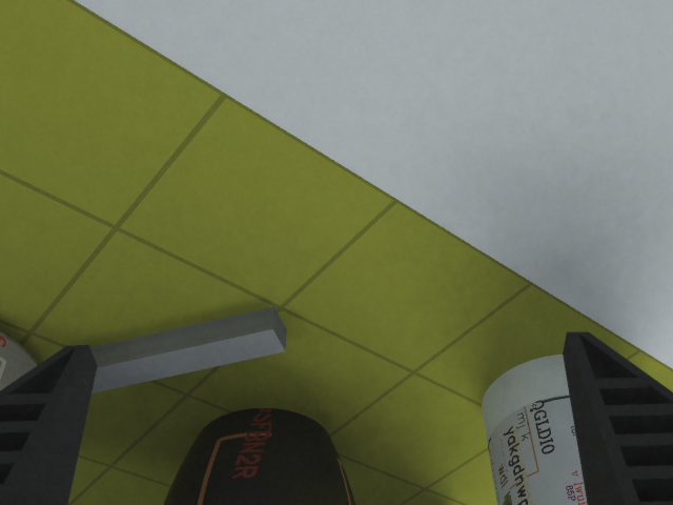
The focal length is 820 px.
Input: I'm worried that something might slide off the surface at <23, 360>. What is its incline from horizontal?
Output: 90 deg
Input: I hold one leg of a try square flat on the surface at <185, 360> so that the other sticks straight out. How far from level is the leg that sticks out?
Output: 90 deg
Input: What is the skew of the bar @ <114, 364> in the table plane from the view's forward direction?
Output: 74 deg
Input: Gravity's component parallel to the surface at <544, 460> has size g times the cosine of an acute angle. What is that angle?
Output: 0 deg
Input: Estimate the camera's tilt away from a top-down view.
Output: 44 deg
